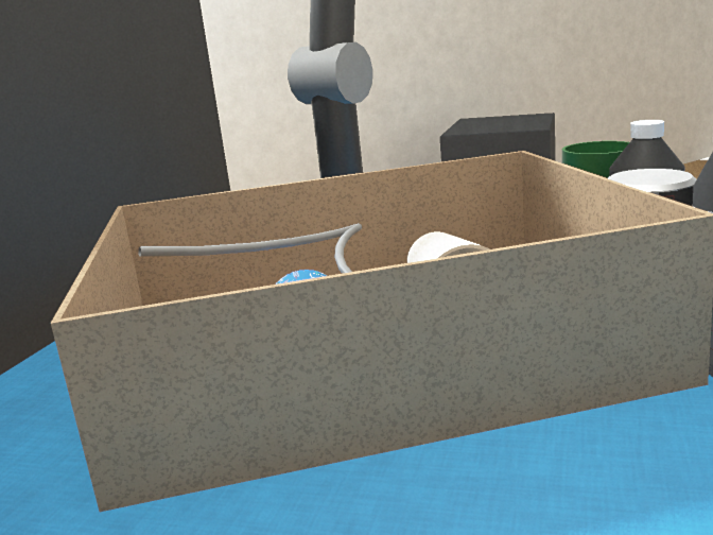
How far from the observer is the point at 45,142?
80.0 cm

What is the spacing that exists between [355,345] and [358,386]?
1.07 inches

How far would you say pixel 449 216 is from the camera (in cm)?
73.0

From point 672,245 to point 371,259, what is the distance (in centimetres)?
33.4

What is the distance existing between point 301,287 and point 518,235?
1.310ft

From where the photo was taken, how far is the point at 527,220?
2.416 ft

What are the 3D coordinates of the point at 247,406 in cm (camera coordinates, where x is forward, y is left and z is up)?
(42.4, 6.4, -8.1)

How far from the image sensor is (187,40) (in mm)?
1081

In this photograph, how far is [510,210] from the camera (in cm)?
74.1

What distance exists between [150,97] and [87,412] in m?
0.675

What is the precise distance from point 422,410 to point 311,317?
9.6 cm

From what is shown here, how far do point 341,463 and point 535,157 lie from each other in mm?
384

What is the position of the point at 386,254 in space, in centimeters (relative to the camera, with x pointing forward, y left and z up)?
(72.9, -3.1, 1.3)

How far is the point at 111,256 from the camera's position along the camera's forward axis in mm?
575

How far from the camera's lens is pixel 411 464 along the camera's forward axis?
435 mm

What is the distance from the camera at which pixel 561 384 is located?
1.515 ft

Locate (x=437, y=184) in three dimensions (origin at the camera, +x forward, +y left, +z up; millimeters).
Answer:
(718, -81, 83)

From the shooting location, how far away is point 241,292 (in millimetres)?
403
